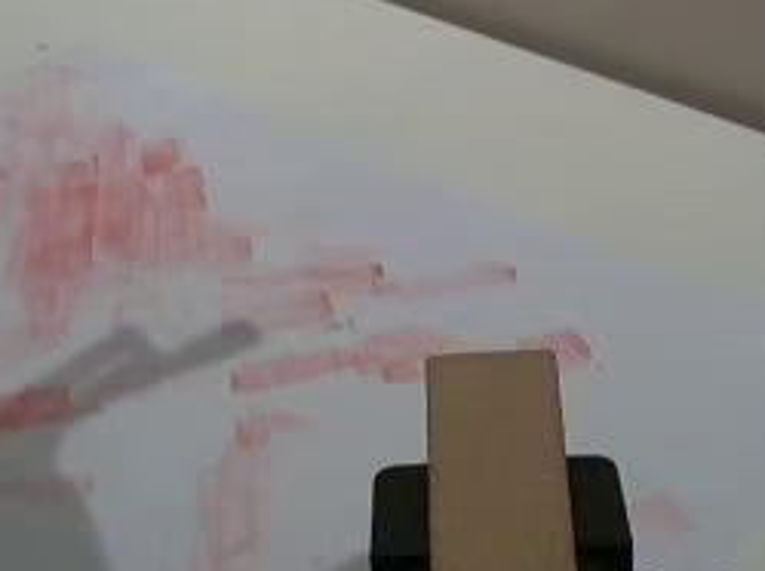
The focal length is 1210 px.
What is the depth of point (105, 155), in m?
0.405
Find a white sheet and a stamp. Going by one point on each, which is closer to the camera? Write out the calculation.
White sheet: pixel (96, 345), depth ≈ 34.3 cm
Stamp: pixel (499, 520), depth ≈ 15.2 cm
Depths: 15.2 < 34.3
Closer to the camera: stamp
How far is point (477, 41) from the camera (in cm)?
44.0
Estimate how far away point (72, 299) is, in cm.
35.6
